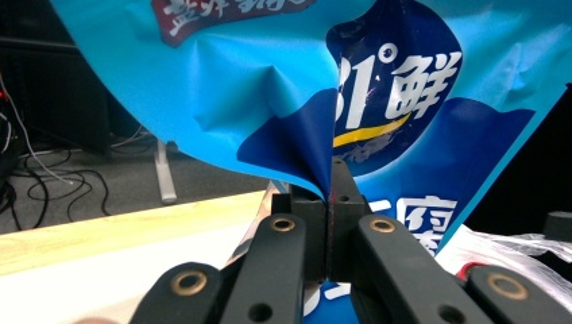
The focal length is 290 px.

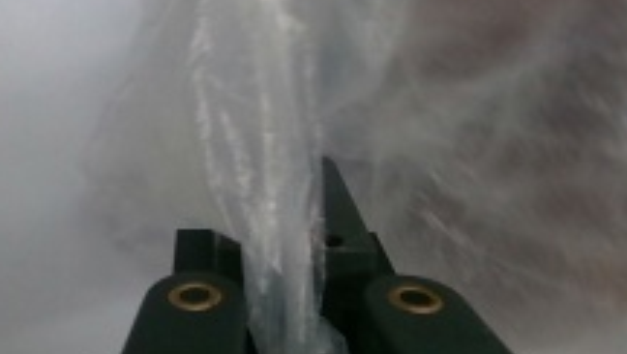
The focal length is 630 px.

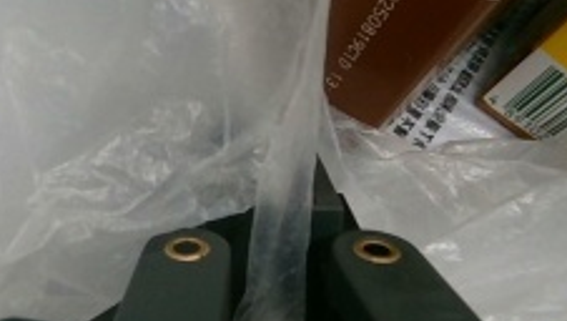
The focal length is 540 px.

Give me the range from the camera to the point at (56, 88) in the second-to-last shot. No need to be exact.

16 cm

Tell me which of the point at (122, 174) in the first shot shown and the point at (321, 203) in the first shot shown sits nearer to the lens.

the point at (321, 203) in the first shot shown

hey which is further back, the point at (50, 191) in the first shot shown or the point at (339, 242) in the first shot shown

the point at (50, 191) in the first shot shown

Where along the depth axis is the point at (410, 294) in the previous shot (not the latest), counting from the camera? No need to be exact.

8 cm

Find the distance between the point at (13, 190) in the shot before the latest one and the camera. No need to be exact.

15 cm

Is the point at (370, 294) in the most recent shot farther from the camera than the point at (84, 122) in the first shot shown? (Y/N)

N

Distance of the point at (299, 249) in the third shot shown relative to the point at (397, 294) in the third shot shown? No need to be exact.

2 cm

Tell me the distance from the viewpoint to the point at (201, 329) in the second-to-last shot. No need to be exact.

7 cm

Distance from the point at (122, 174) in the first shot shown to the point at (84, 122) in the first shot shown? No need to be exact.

32 cm

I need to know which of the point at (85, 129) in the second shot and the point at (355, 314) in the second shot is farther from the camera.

the point at (85, 129) in the second shot

